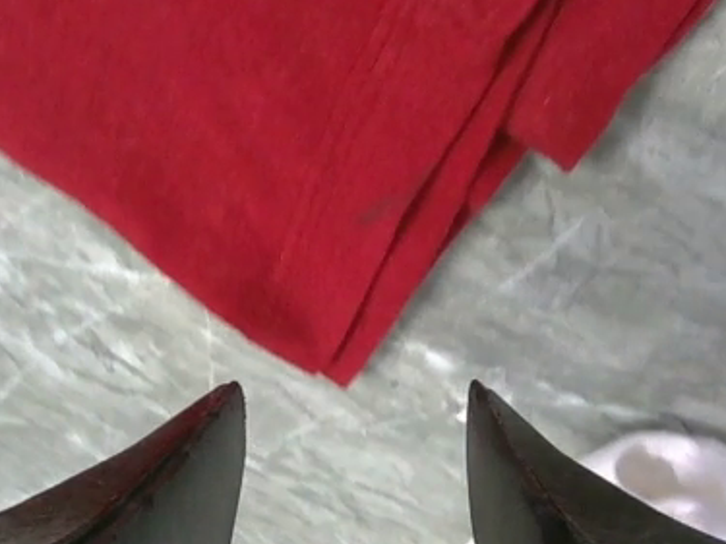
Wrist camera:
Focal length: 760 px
Estimate the distance from the camera to the spot at pixel (533, 355). (Unit: m) No need to be exact.
Answer: around 0.19 meters
Say the depth of the spot at pixel (45, 297). (Unit: m) No need to be exact.
Answer: around 0.26 meters
Work out how far the spot at pixel (386, 295) is from the camera's viewpoint. (Unit: m) No need to be exact.
Answer: around 0.19 meters
what depth is the spot at pixel (318, 370) at
(Unit: m) No need to be exact.
Answer: around 0.21 meters
I want to know how far the spot at pixel (345, 90) is from the camera. (Unit: m) No need to be exact.
Answer: around 0.16 meters
Tell me how far into the scene the spot at pixel (239, 306) sits, measured from the camera. (Unit: m) No need to be exact.
Answer: around 0.21 meters
Looking at this photo, what's the depth of the spot at pixel (645, 165)? (Unit: m) No need to be exact.
Answer: around 0.15 meters
